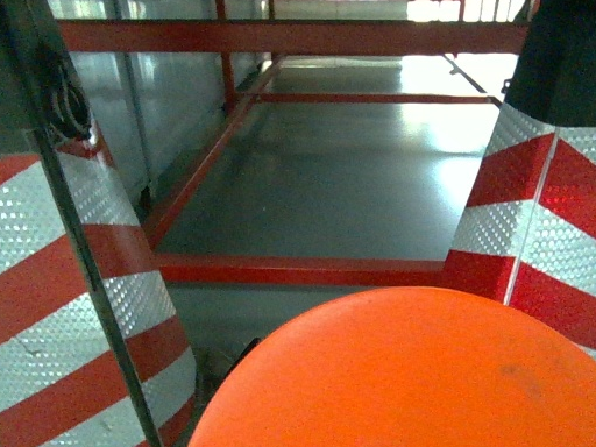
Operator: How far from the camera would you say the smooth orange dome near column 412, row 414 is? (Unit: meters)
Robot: 0.069 meters
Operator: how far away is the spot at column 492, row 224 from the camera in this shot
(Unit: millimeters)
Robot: 510 millimeters
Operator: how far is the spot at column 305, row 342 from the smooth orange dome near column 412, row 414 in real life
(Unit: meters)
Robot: 0.022 meters
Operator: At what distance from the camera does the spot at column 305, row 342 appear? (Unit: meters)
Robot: 0.081 meters
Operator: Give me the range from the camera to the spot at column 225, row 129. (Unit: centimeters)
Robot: 174.0 centimeters
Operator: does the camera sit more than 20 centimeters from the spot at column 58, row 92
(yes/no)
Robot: Yes
